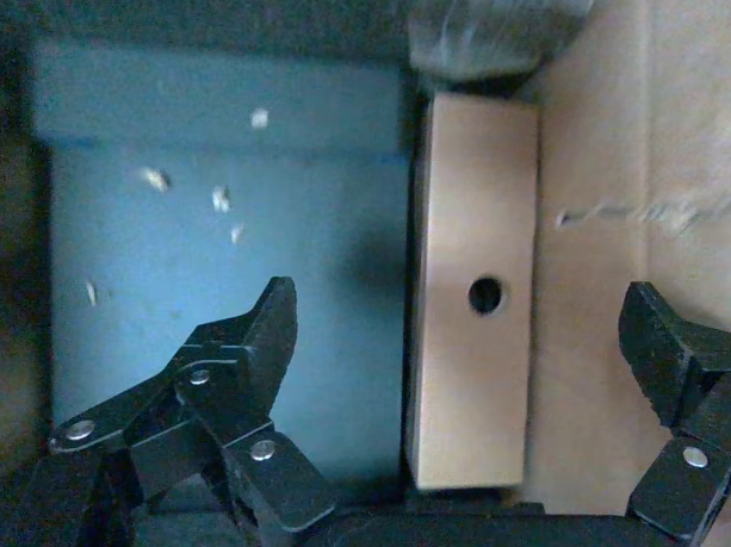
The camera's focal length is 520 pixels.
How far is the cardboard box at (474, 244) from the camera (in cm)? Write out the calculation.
Physical size ≈ 16.2 cm
Endpoints: (464, 487), (480, 99)
Size in the image = √((480 - 464)² + (487 - 99)²) = 388 px
Depth = focal length · physical size / size in the image = 520 · 16.2 / 388 = 21.7 cm
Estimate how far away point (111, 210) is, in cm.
22.1
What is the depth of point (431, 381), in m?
0.215
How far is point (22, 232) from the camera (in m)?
0.241
